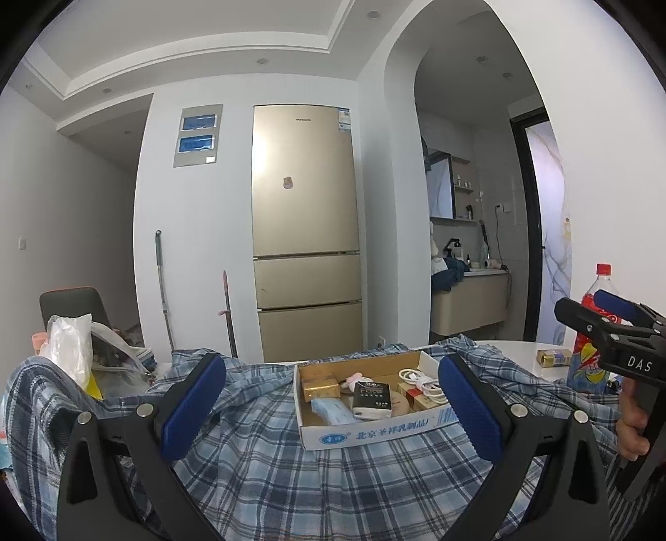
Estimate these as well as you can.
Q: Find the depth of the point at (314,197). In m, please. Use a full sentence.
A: Measured from the camera, the point at (314,197) is 1.19 metres away.
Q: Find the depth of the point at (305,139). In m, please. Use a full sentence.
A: Measured from the camera, the point at (305,139) is 1.15 metres away.
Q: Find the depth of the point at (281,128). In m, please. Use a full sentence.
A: Measured from the camera, the point at (281,128) is 1.11 metres away.
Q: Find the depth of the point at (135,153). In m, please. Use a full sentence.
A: Measured from the camera, the point at (135,153) is 2.21 metres away.
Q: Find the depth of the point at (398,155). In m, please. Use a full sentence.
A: Measured from the camera, the point at (398,155) is 1.37 metres away.
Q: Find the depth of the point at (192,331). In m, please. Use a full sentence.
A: Measured from the camera, the point at (192,331) is 1.54 metres away.
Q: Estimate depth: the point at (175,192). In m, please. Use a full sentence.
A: The estimated depth of the point at (175,192) from the camera is 1.43 metres.
